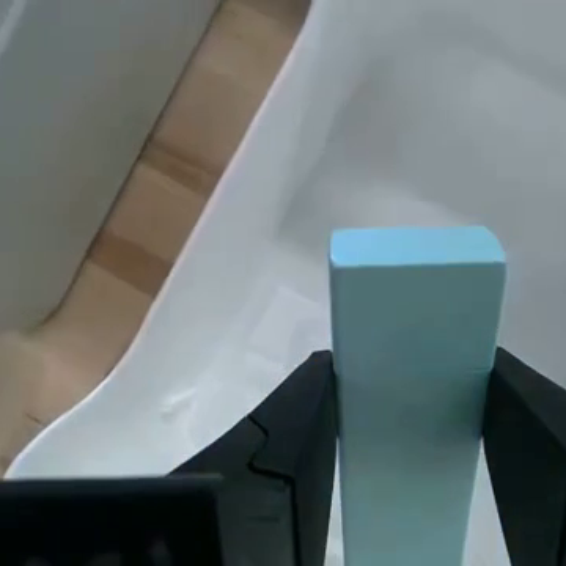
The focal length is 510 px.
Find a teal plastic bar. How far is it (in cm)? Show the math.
Position in the image: (417, 277)
Opposite edges: (338, 396), (485, 396)
Span in the image = 485 − 338 = 147 px
True span ≈ 2.6 cm
Depth = focal length × true span / span in the image = 510 × 2.6 / 147 = 9.0 cm
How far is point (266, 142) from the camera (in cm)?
15.0
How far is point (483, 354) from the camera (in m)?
0.090
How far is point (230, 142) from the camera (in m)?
0.197
